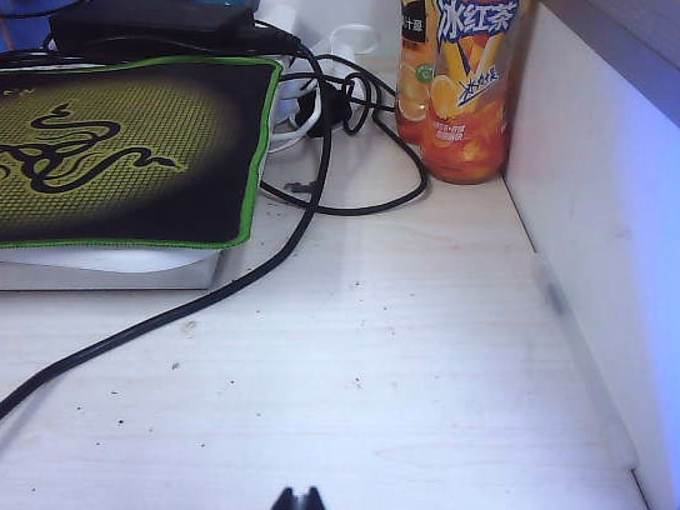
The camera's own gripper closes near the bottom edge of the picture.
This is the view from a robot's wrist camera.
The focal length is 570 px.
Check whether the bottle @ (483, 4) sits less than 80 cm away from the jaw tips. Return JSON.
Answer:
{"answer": true}
